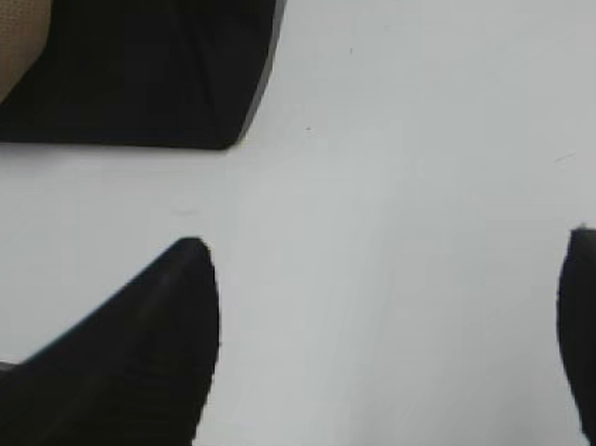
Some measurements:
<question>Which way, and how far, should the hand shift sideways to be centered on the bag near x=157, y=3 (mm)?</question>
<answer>Roughly 101 mm to the left for the bag near x=157, y=3.</answer>
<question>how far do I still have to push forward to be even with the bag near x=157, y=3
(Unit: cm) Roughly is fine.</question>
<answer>Approx. 22 cm.</answer>
